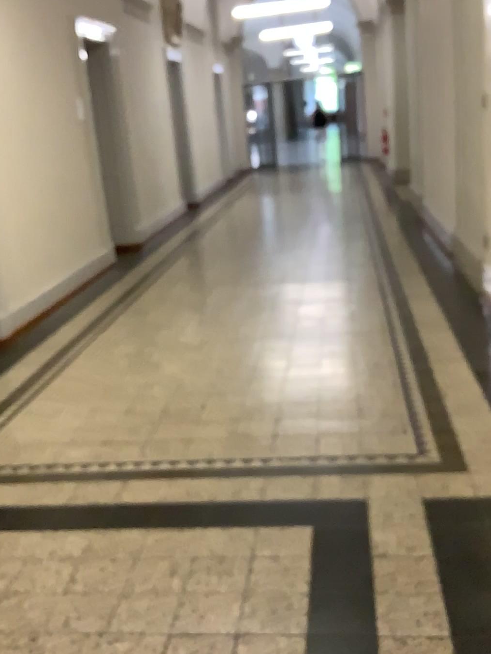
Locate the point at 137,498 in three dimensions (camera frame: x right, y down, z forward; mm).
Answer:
(-436, 698, 3171)

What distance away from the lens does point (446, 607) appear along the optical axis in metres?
2.34

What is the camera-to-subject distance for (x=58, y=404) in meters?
4.30

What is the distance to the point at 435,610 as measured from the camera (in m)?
2.32

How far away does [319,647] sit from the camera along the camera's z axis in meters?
2.21

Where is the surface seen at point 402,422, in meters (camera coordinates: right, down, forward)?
(0.74, 0.45, 3.67)

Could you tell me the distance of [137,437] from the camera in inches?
149

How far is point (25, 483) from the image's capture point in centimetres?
339

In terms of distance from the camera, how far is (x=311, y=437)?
3.60m

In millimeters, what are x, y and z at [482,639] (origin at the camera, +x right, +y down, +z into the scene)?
(655, 866, 2185)

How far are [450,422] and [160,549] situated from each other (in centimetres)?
155

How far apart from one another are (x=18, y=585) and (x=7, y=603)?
100mm

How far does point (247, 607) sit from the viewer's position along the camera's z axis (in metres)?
2.41

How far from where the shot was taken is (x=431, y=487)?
3044mm
